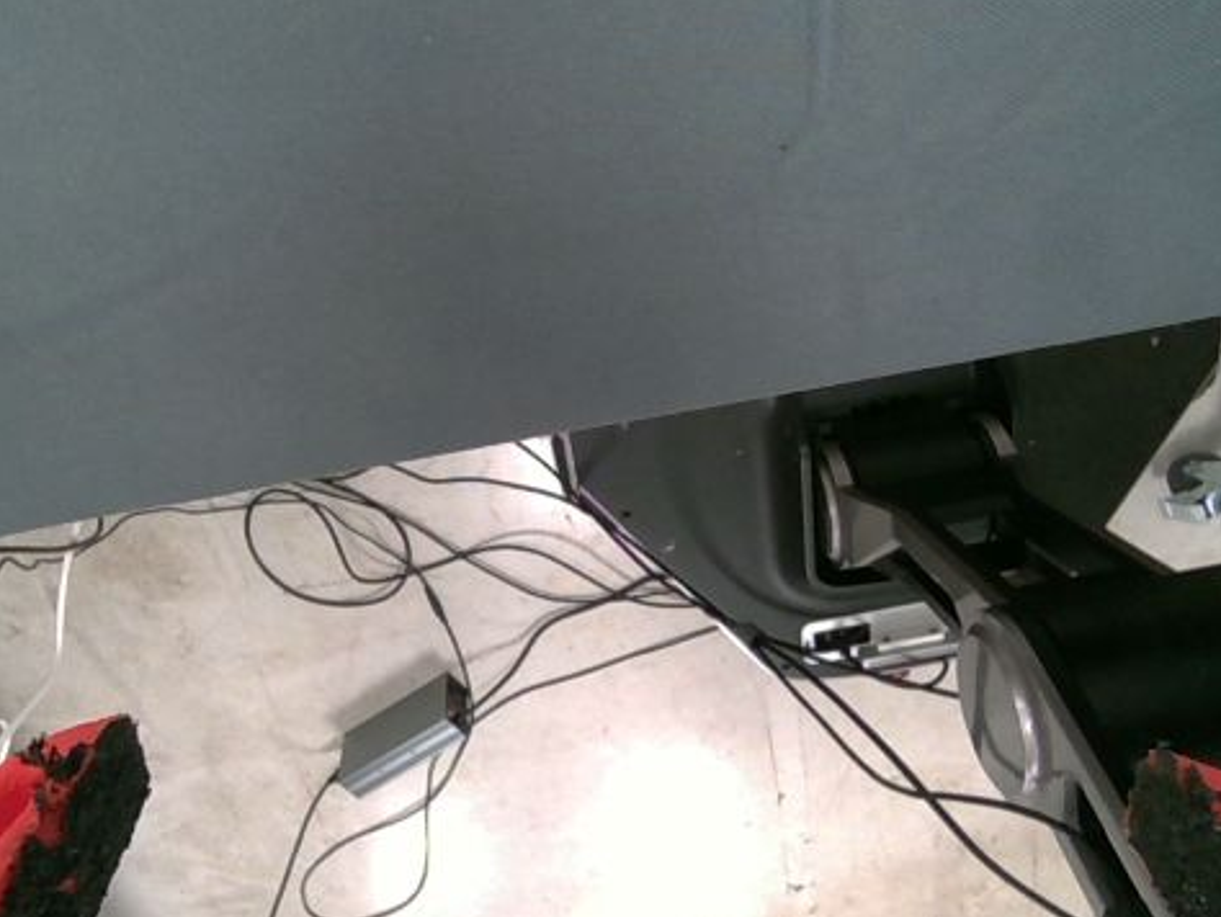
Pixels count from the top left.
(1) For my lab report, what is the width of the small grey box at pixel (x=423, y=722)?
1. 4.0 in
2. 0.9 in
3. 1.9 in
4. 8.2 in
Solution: 1
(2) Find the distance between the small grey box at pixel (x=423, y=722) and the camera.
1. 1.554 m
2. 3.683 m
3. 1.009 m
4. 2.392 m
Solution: 1
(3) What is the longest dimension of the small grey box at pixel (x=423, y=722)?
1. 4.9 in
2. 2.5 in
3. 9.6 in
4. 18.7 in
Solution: 3
